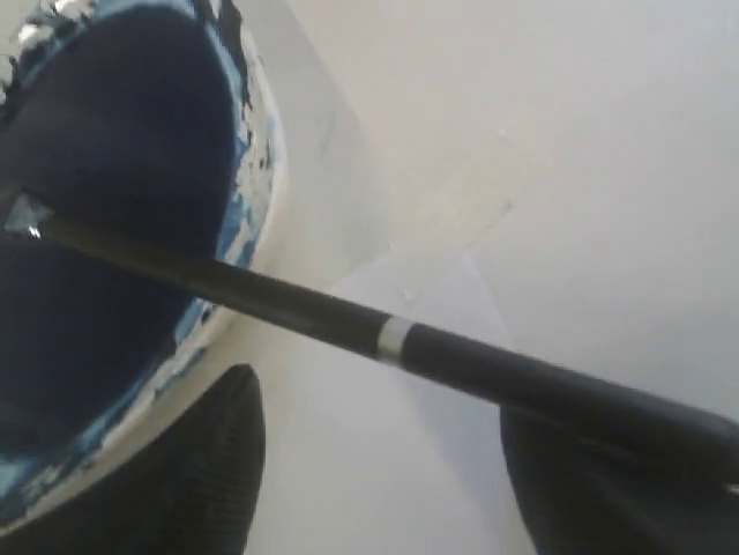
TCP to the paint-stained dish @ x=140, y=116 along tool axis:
15 centimeters.
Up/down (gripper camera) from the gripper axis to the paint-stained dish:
Up.
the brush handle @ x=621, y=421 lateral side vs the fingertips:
Right.
